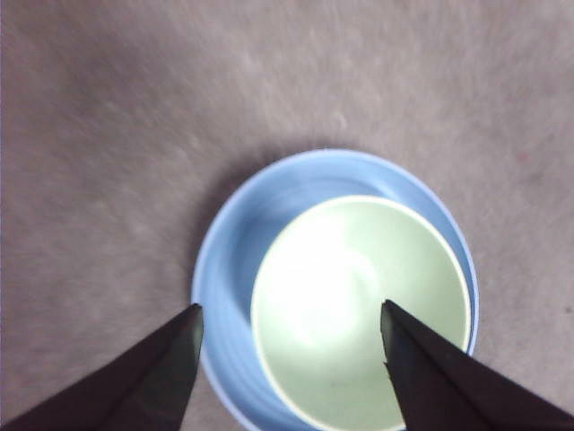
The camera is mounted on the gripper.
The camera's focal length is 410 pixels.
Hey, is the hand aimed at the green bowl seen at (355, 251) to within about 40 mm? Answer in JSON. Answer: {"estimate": false}
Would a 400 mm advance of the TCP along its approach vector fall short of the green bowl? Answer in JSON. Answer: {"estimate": false}
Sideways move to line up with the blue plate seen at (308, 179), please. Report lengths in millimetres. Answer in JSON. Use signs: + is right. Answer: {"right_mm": 9}
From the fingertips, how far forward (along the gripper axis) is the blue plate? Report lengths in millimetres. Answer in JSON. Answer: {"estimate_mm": 176}
